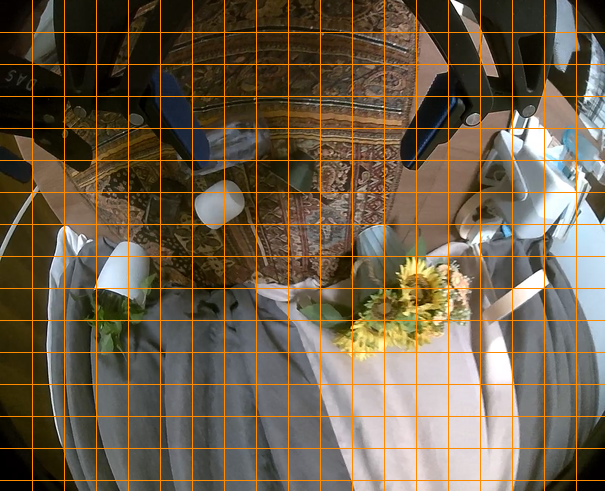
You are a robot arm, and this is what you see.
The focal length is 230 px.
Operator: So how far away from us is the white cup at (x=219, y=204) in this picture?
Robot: It's roughly 13.6 inches from the lens.
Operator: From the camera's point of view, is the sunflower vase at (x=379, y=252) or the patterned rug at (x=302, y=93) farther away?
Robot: I think the sunflower vase.
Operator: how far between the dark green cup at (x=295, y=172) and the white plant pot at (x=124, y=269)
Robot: My estimate is 17.3 inches.
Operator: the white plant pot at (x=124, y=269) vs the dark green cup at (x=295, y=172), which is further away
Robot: I think the white plant pot.
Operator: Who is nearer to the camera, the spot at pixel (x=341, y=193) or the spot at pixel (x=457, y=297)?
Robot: the spot at pixel (x=457, y=297)
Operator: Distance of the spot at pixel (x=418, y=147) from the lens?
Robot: I'd say 3.4 inches.
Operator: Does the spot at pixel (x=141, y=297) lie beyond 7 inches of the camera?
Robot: Yes
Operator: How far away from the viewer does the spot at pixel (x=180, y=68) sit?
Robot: Estimated at 8.5 inches.
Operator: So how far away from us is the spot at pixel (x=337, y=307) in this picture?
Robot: That's 20.3 inches.
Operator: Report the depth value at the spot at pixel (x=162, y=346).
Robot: The depth is 18.9 inches.
